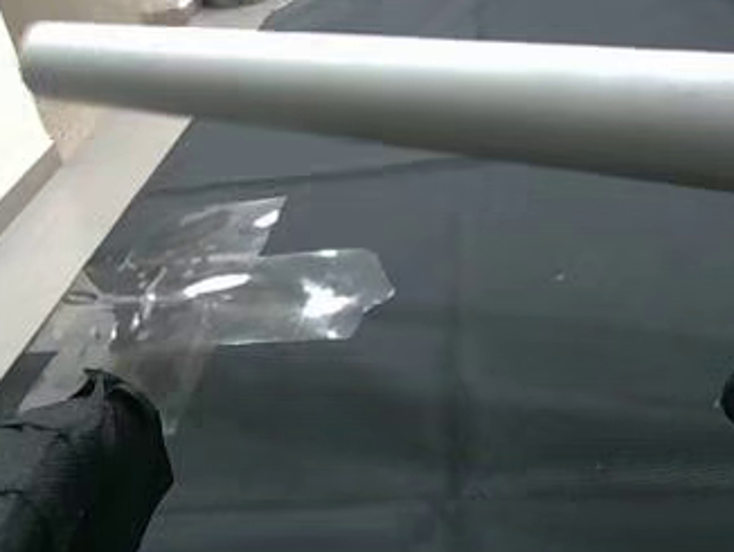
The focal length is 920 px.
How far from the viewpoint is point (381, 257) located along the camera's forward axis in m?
0.339

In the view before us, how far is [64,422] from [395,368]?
196 millimetres

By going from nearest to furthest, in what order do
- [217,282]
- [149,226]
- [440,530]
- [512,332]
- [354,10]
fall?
[440,530] → [512,332] → [217,282] → [149,226] → [354,10]

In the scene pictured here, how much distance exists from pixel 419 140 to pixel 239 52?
0.057 meters

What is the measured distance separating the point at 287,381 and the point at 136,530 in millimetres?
186

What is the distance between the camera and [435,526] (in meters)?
0.220

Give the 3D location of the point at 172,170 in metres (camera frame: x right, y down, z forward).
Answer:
(-0.094, -0.050, 0.448)

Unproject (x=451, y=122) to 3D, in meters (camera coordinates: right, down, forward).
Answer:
(0.021, -0.037, 0.227)

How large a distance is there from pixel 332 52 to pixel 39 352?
0.510ft

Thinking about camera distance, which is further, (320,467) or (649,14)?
(649,14)

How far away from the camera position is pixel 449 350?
0.281 metres

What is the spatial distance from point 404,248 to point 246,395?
93 millimetres

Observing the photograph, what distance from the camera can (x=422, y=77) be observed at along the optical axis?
22.8 centimetres

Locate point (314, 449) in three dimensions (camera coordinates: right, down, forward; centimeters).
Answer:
(-1.5, 4.8, 25.1)

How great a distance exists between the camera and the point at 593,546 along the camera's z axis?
206 millimetres

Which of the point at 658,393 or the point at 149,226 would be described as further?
the point at 149,226

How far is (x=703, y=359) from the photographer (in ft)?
0.844

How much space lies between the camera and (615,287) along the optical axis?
0.298 meters

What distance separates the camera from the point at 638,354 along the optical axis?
26.4 cm

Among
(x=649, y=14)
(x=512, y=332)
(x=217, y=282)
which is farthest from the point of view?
(x=649, y=14)

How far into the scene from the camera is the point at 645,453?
0.229 meters

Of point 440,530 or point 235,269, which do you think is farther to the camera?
point 235,269

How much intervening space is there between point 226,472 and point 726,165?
150mm
